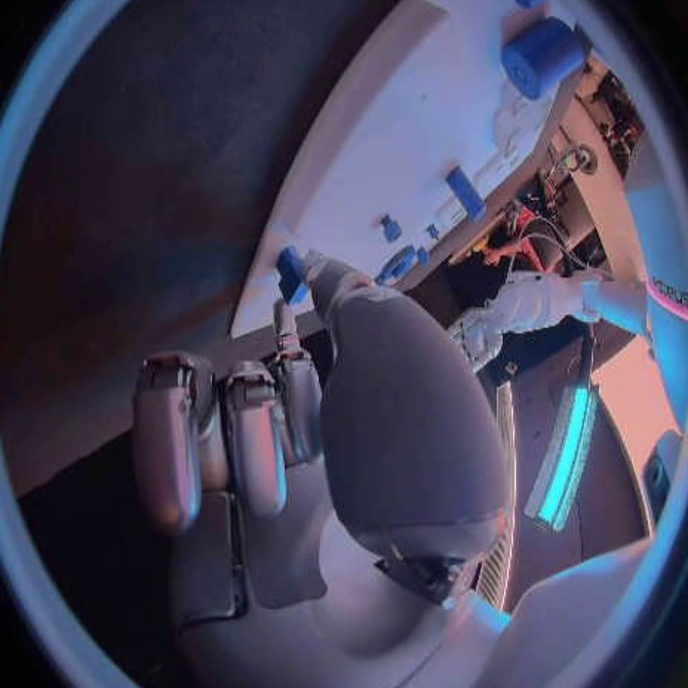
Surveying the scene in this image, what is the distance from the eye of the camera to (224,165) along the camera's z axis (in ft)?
0.197

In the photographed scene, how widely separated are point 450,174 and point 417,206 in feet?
0.124

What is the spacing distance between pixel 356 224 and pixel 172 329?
5.55 inches

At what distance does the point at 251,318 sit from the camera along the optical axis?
170mm

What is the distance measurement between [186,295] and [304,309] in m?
0.152

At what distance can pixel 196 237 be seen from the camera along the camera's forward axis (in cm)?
7.6

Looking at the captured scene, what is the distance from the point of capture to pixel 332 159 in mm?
70

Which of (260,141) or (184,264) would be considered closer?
(260,141)

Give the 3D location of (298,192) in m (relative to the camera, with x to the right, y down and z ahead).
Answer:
(-0.021, -0.058, 0.084)

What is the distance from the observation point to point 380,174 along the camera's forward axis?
93 millimetres

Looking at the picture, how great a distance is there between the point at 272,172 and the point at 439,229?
31.2 cm

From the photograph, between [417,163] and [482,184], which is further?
[482,184]

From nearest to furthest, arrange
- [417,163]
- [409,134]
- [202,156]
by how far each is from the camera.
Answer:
[202,156] → [409,134] → [417,163]

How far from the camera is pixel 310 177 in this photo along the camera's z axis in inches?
3.07

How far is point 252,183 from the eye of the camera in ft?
0.248

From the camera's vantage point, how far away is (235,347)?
8.12 inches

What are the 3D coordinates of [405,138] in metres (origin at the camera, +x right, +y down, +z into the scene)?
(0.031, -0.082, 0.077)

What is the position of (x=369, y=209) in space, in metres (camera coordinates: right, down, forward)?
(0.017, -0.070, 0.118)

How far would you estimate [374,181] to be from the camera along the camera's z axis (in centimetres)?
9.6

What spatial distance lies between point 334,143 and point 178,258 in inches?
3.41

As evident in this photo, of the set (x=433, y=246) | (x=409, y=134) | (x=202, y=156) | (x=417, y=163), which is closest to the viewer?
(x=202, y=156)

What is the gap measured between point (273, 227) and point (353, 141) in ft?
0.189

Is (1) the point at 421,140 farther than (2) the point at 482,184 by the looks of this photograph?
No
